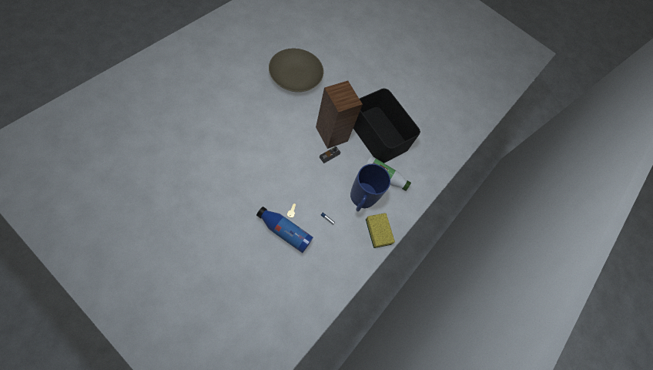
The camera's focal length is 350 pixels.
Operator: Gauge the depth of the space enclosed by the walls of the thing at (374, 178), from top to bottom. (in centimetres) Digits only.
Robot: 11
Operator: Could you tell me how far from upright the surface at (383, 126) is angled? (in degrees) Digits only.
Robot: 90
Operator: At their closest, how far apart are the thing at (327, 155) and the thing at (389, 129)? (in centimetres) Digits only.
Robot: 9
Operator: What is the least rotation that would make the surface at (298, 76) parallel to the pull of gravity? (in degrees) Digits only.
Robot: 90
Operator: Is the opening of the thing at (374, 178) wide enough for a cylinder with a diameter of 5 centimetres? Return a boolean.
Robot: true
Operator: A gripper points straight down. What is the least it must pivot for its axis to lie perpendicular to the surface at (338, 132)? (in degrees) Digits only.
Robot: 90
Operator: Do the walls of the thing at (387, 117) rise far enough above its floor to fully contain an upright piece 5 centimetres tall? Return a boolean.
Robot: true
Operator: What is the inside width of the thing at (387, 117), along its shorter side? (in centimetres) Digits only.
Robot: 12
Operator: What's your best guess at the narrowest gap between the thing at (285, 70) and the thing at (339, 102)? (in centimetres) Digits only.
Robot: 11
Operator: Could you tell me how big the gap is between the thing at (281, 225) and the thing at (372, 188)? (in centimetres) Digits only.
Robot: 14
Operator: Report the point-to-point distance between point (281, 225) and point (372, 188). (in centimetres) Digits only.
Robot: 30
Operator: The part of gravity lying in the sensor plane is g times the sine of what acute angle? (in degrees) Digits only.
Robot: 26
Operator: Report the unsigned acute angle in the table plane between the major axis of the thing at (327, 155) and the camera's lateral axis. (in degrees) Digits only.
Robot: 36
